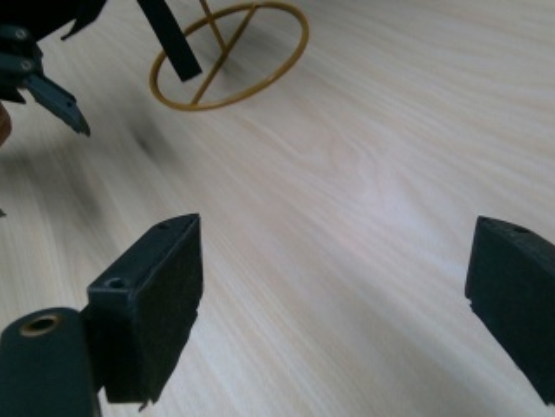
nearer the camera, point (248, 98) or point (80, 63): point (248, 98)
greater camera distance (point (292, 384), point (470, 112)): point (470, 112)
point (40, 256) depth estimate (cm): 28.3
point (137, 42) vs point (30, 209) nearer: point (30, 209)
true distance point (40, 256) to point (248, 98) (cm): 19.8
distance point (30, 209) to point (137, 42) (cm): 22.6
